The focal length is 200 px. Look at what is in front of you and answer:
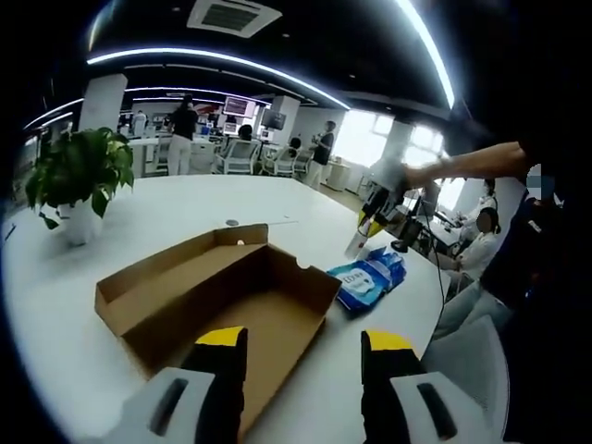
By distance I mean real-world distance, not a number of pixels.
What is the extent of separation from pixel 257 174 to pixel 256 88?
3.576m

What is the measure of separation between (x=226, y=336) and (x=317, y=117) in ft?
20.407

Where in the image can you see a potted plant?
[79,176]

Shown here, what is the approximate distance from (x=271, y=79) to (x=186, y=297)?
537.0cm

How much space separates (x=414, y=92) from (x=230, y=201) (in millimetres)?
3958

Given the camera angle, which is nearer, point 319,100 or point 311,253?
point 311,253

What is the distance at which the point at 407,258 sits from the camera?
0.707m

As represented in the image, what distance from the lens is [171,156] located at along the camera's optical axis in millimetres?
2006

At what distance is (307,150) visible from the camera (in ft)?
10.498

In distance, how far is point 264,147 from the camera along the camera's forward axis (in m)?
3.401

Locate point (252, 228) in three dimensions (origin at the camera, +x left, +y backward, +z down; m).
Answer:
(0.105, -0.375, -0.025)

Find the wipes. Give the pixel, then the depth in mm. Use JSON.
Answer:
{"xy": [370, 277], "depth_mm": 452}

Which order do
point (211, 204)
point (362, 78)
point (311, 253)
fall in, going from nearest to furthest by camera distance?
point (311, 253) < point (211, 204) < point (362, 78)

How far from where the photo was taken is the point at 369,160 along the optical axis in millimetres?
4352

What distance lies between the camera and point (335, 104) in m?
4.341

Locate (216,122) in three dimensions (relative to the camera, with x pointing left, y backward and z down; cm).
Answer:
(283.6, -494.5, -380.1)

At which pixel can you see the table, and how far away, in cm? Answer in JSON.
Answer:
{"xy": [166, 208], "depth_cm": 52.3}

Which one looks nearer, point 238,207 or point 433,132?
point 238,207

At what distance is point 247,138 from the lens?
91.26 inches

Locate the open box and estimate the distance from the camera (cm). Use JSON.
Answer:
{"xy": [217, 291], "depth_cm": 27.4}

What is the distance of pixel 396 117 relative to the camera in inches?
142.72
